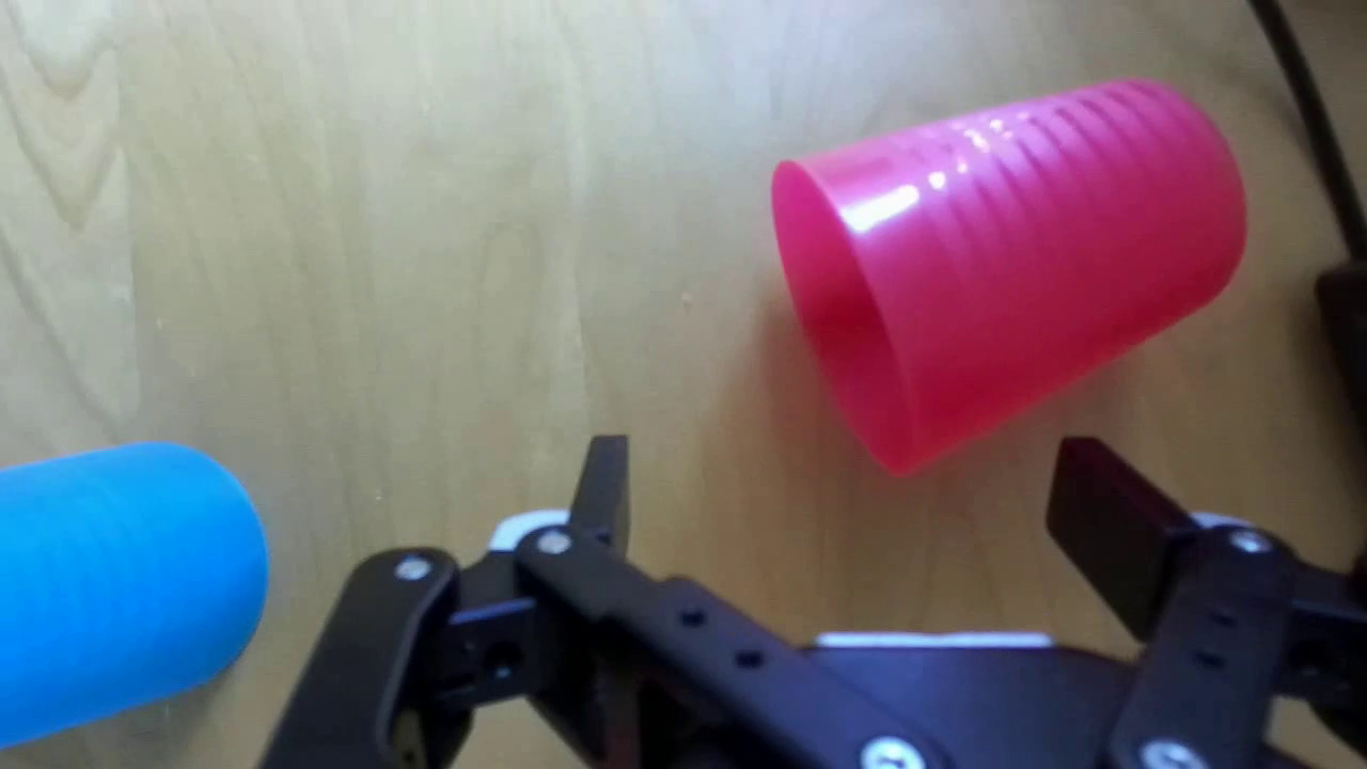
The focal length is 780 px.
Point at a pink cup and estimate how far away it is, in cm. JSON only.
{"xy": [1008, 236], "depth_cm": 14.9}
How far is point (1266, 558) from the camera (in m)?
0.112
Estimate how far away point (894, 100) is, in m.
0.220
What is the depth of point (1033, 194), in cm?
15.1
